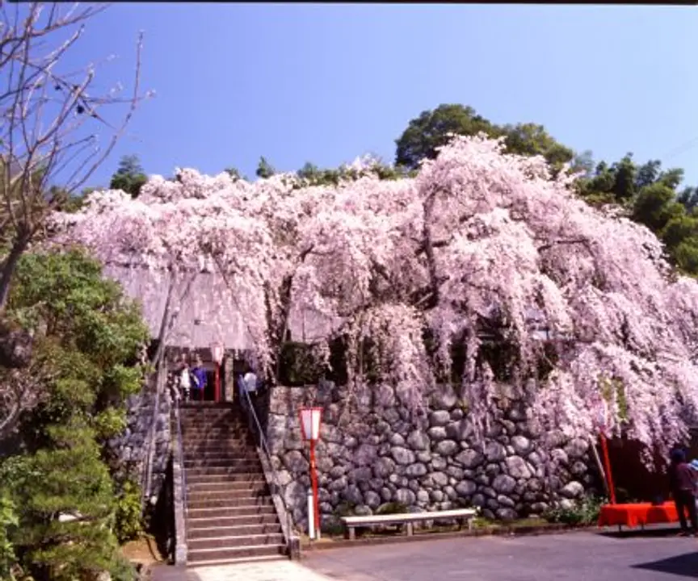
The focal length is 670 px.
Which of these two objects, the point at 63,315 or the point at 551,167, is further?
the point at 551,167

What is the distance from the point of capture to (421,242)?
15.9m

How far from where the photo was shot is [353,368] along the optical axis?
14859 mm

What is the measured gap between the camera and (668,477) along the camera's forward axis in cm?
1351

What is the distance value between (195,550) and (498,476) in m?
6.87

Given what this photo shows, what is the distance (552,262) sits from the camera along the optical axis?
53.7 feet

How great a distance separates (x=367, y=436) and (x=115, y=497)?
5.71 m

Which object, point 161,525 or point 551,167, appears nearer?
point 161,525

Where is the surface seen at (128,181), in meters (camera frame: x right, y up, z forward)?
(-7.95, 3.94, 23.98)

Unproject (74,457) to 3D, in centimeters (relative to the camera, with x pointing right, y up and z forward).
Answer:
(-340, -207, 827)

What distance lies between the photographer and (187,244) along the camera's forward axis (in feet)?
48.2

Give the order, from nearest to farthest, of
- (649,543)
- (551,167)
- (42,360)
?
1. (42,360)
2. (649,543)
3. (551,167)

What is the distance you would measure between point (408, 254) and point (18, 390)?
9620mm

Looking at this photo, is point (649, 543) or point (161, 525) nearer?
point (649, 543)

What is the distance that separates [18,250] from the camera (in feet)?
14.7

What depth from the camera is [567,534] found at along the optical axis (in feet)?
42.0

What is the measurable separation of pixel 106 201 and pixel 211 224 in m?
2.81

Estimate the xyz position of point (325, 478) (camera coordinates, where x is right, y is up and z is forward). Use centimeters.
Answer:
(-50, -399, 1409)

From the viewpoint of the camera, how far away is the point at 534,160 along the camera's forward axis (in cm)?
1727

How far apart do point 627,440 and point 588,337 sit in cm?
250

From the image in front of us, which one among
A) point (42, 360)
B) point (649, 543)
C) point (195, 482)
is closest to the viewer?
point (42, 360)

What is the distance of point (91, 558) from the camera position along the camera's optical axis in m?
7.96

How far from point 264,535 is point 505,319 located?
6.86 metres
